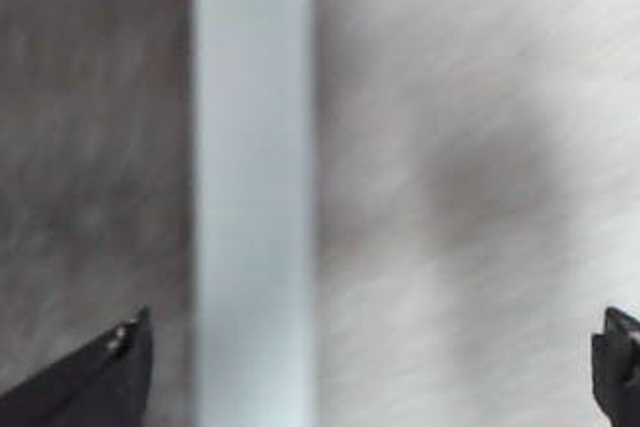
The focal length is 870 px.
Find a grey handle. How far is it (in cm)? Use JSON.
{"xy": [250, 166], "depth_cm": 15.8}
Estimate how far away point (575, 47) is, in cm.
18.8
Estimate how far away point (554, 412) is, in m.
0.176
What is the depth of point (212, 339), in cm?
15.2
